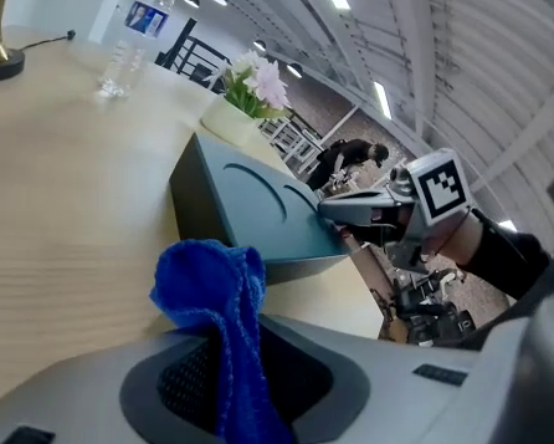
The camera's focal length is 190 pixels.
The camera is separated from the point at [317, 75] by 4.797 meters.
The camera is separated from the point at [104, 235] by 0.109 meters.
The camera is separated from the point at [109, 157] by 0.150 meters.
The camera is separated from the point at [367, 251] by 4.538 meters.
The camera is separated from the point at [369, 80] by 3.617 meters.
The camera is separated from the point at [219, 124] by 0.378 meters.
